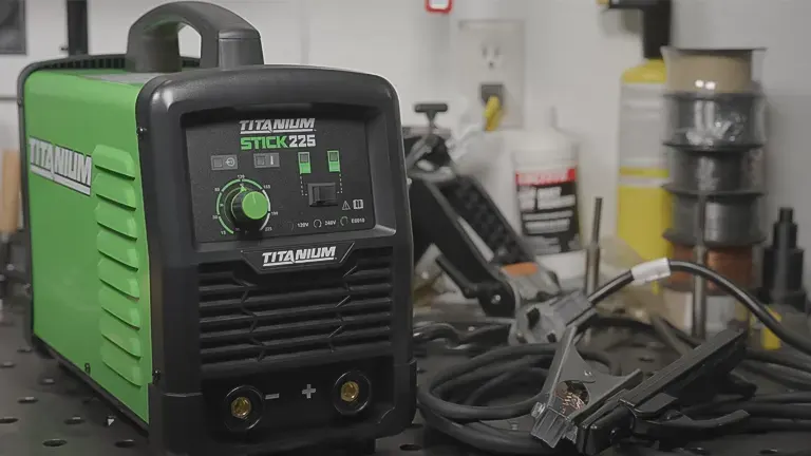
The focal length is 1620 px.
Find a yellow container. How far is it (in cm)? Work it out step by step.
Position in the image: (642, 163)
Endpoints: (644, 63), (644, 258)
Span in pixels = 258 - 63 = 195 px
True span ≈ 19.8 cm
Depth = focal length * true span / span in pixels = 1620 * 19.8 / 195 = 164.5 cm
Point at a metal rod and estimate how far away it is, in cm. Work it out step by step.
Position in the image: (696, 279)
Endpoints: (699, 338), (701, 195)
Span in pixels = sqrt((701 - 699)^2 + (338 - 195)^2) = 143 px
True span ≈ 13.1 cm
Depth = focal length * true span / span in pixels = 1620 * 13.1 / 143 = 148.4 cm
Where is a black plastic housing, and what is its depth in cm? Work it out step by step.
Position in the image: (190, 258)
Endpoints: (225, 71), (288, 448)
Span in pixels = sqrt((288 - 225)^2 + (448 - 71)^2) = 382 px
True span ≈ 26.6 cm
Depth = focal length * true span / span in pixels = 1620 * 26.6 / 382 = 112.8 cm
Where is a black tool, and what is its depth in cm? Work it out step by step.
Position in the image: (456, 240)
Endpoints: (416, 107), (520, 305)
Span in pixels = sqrt((520 - 416)^2 + (305 - 107)^2) = 224 px
True span ≈ 21.1 cm
Depth = focal length * true span / span in pixels = 1620 * 21.1 / 224 = 152.6 cm
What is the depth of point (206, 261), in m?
1.106
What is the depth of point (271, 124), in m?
1.138
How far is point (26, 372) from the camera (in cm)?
137.2
